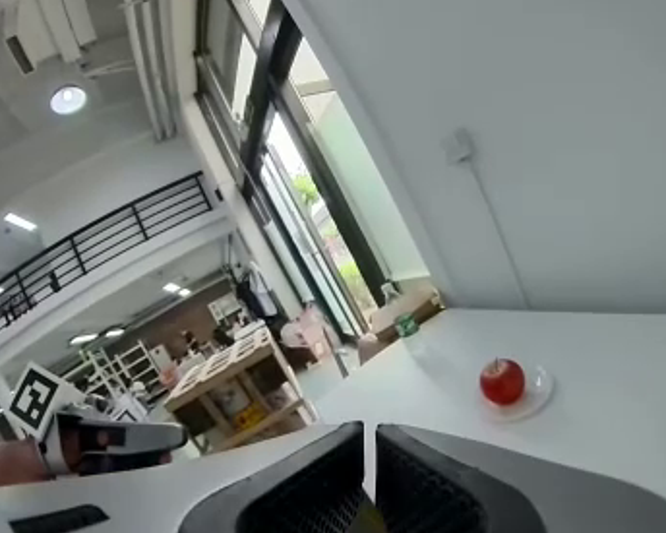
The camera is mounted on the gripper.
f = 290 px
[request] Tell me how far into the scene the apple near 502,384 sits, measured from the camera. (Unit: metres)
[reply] The apple near 502,384 sits about 0.397 metres away.
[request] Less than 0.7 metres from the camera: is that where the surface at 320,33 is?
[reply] no
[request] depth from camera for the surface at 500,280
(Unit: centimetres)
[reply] Maybe 81.4 centimetres.
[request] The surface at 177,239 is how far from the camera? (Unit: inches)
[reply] 186.1 inches from the camera.
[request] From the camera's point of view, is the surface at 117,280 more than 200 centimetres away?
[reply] yes
